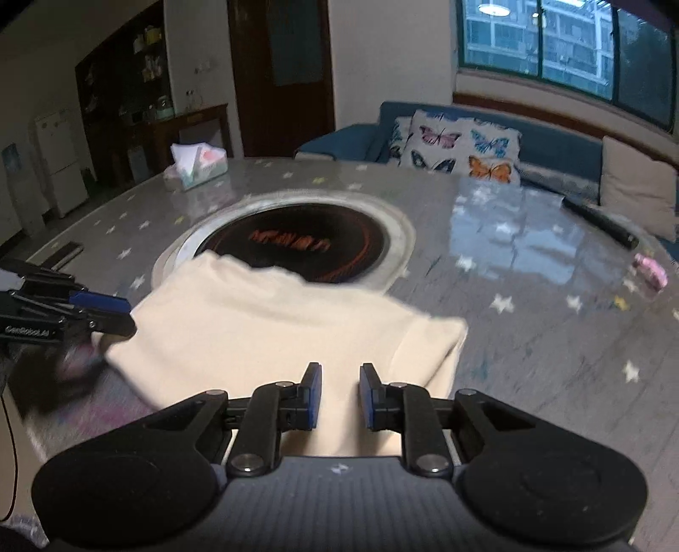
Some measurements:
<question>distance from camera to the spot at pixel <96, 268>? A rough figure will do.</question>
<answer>roughly 359 mm</answer>
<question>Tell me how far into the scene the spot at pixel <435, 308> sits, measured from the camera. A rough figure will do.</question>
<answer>roughly 265 mm</answer>
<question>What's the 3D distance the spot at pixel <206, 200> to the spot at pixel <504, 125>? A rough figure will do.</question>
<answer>roughly 1693 mm</answer>
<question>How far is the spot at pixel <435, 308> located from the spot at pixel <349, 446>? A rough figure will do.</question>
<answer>roughly 159 mm</answer>
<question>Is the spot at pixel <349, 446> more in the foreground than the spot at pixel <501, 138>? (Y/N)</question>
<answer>Y</answer>
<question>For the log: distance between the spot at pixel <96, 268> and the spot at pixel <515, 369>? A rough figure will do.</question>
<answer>roughly 523 mm</answer>
